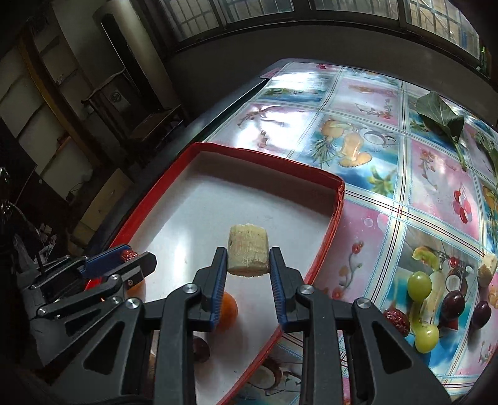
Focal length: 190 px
Width across the pale fruit chunk at x=248, y=241, please. [centimetres] about 2.4cm
Which of the two, the tray or the pale fruit chunk at x=248, y=241, is further from the camera? the tray
